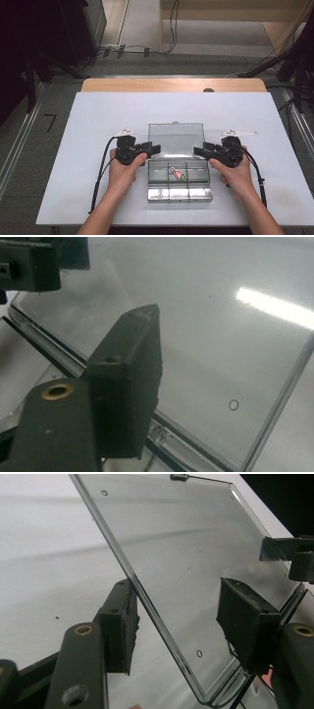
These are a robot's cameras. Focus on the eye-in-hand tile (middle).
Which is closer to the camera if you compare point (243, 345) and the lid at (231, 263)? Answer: point (243, 345)
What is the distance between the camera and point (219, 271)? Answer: 18.7 centimetres
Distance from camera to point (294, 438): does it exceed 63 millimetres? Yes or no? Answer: yes
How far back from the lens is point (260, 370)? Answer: 14.3 centimetres
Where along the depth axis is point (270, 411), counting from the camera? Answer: 13.2 centimetres
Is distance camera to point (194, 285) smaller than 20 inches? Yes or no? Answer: yes
